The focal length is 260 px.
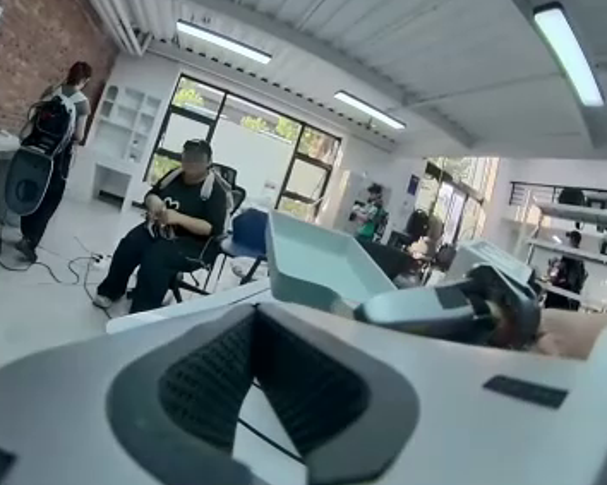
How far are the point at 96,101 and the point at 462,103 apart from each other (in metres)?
5.277

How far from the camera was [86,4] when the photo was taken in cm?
142.1

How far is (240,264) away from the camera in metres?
1.941

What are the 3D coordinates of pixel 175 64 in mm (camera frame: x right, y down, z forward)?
(-1985, -2812, 3128)

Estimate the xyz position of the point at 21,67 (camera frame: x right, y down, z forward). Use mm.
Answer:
(-2417, -1394, 1064)

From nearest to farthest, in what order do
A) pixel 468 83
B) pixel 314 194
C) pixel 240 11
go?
pixel 240 11, pixel 468 83, pixel 314 194

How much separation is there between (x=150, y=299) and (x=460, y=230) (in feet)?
19.904

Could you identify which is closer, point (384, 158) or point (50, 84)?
point (50, 84)

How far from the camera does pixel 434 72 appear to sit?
2.456 meters

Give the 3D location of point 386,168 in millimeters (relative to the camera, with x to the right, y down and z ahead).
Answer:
(1616, -1346, 4795)

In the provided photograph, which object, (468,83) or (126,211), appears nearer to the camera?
(468,83)

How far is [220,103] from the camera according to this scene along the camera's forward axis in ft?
12.098

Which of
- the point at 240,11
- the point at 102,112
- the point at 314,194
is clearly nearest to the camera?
the point at 240,11

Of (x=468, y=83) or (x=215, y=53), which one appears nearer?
(x=468, y=83)

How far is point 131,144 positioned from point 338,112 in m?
3.600

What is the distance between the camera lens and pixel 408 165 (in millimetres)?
4961

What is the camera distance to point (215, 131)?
147.94 inches

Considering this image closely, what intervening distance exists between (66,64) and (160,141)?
1.873m

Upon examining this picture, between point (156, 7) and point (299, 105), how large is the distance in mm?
2762

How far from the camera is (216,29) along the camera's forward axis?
2518 mm

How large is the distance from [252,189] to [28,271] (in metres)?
3.432

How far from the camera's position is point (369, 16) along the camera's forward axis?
6.060ft

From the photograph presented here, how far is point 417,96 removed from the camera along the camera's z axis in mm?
3111
